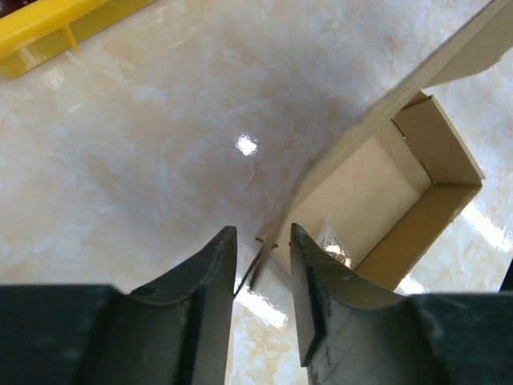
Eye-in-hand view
The way the box at (389, 186) must go, vertically in the frame, to land at the yellow tray at (42, 30) is up.
To place the yellow tray at (42, 30) at the box at (389, 186), the robot would have to move it horizontally to the right in the image.
depth from camera, the box at (389, 186) vs the yellow tray at (42, 30): farther
